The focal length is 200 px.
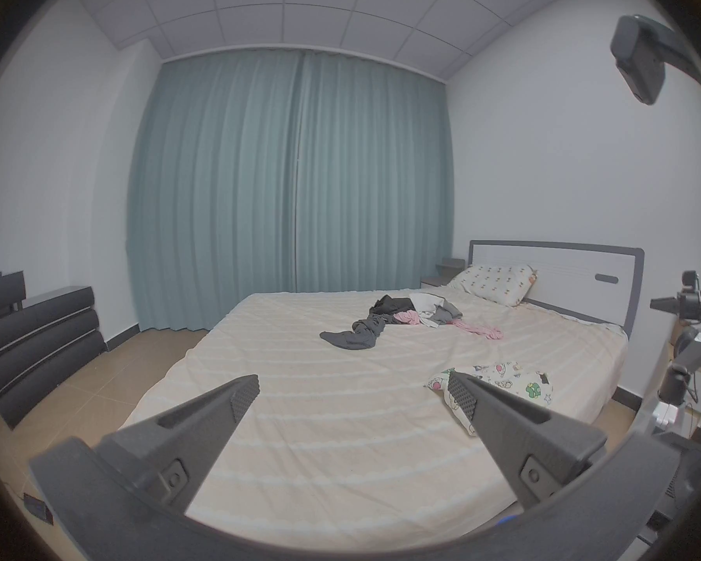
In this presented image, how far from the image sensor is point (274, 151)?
59.74 inches

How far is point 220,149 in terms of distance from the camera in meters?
1.388

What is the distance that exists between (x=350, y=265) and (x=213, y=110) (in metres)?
1.979

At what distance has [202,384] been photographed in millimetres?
436

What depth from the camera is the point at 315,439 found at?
12.77 inches

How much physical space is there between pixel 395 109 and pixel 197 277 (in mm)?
2549

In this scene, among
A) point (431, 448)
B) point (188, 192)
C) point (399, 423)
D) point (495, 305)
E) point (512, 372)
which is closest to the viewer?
point (431, 448)

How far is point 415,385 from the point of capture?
0.490 m

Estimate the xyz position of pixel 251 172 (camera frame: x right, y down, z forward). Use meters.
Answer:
(-0.850, -0.927, 1.507)

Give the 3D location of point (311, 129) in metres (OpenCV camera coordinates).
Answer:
(-0.355, -1.359, 1.547)

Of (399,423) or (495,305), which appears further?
(495,305)

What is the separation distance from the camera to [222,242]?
155.6cm

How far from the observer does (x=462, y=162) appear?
1799mm

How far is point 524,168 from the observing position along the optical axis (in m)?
1.134

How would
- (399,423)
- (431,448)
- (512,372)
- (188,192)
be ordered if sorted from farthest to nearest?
(188,192) → (512,372) → (399,423) → (431,448)

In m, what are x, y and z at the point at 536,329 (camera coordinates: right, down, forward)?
(0.901, 0.239, 0.748)

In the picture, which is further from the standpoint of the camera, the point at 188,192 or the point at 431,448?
the point at 188,192

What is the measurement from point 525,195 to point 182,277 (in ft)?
9.671

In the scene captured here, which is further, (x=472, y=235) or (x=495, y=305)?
(x=472, y=235)

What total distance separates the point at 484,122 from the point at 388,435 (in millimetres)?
2444

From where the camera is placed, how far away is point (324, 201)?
170.4 cm

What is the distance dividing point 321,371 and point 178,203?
6.217 ft

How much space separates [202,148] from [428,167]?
86.60 inches
